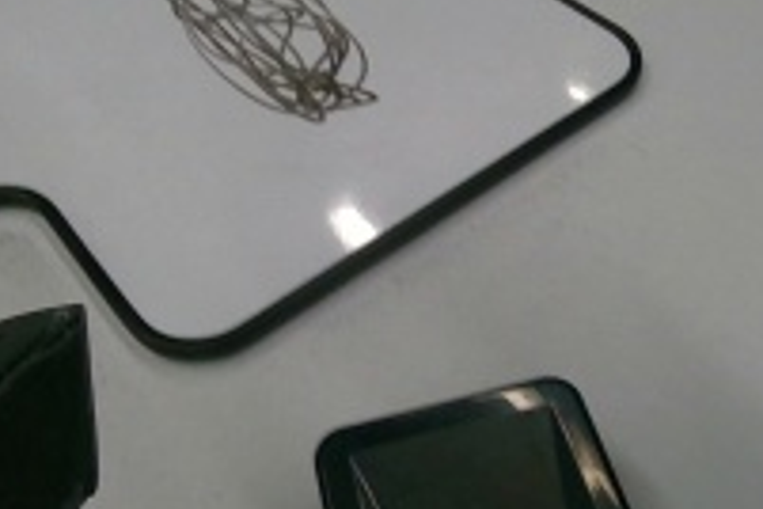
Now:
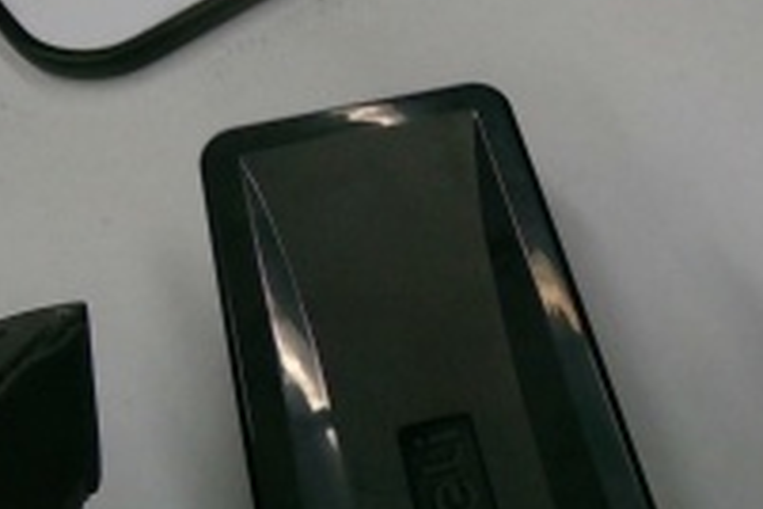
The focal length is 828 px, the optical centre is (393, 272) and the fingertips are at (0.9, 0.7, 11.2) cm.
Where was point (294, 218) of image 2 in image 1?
out of view
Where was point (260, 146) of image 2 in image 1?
[366, 444]
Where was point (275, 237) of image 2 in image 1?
out of view
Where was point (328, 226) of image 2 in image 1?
out of view
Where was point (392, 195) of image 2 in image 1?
[485, 487]
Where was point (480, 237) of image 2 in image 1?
out of view
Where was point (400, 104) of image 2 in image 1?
[485, 399]
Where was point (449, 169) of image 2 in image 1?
[533, 461]
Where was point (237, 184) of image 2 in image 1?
[349, 481]
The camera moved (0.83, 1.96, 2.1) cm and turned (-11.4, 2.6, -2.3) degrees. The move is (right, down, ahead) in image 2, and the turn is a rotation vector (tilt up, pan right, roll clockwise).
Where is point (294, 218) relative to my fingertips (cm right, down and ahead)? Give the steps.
In image 1: out of view, so can't triangulate
Depth by eye ~ 12.0 cm
Right of the camera = (x - centre x) * depth / focal length = (294 - 393) * 12.0 / 828 = -1.4 cm
Down from the camera = (y - centre y) * depth / focal length = (218 - 272) * 12.0 / 828 = -0.8 cm
Offset = (right, down, depth) - fingertips = (-1.4, -0.8, 12.0) - (0.9, 0.7, 11.2) = (-2.3, -1.5, 0.8) cm
Would closing now pinch that exact spot? maybe
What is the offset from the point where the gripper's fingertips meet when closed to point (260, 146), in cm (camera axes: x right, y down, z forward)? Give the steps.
In image 1: (366, 444)
Lens distortion: small
Without the rotation = (366, 444) rotated by (11.4, -2.6, 2.3) degrees = (326, 275)
Disparity in y = 275 - 146 = 129 px
Pixels from centre = 275 - 272 = 3 px
Depth = (focal length * move down - pixels from centre * move ahead) / disparity = (828 * 1.96 - 3 * 2.1) / 129 = (1622.88 - 6.3) / 129 = 1616.58 / 129 = 12.5 cm
Right of the camera = (x - centre x) * depth / focal length = (260 - 393) * 12.5 / 828 = -2.0 cm
Down from the camera = (y - centre y) * depth / focal length = (146 - 272) * 12.5 / 828 = -1.9 cm
Offset = (right, down, depth) - fingertips = (-2.0, -1.9, 12.5) - (0.9, 0.7, 11.2) = (-2.9, -2.6, 1.3) cm
Would closing now pinch that exact spot? no
